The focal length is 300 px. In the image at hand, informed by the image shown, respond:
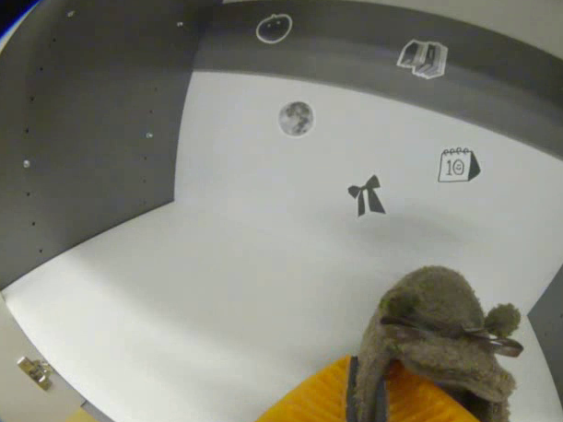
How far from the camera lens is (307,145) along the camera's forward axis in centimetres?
30.2

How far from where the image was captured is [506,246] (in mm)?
235

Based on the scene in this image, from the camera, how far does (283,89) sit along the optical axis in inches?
11.50

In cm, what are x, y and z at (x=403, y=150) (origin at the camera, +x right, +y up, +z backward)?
(11.2, 6.8, -26.0)

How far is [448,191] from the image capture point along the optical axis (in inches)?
9.87

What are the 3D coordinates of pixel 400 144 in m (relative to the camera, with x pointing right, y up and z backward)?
(0.109, 0.075, -0.259)

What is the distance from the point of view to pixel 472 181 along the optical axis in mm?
236

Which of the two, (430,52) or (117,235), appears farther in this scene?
(117,235)

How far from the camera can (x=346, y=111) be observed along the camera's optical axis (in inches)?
10.72

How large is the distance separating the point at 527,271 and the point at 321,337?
0.237 meters

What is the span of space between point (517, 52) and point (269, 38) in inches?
10.02

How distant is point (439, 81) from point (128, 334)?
0.355 meters

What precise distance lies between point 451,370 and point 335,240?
0.238 meters

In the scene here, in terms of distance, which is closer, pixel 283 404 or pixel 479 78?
pixel 283 404

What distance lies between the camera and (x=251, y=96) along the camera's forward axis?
0.310 metres

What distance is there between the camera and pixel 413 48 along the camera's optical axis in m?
0.221

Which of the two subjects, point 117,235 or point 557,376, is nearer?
point 557,376

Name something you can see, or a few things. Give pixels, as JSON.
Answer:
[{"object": "fuzzy brown shoe", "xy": [444, 336]}]
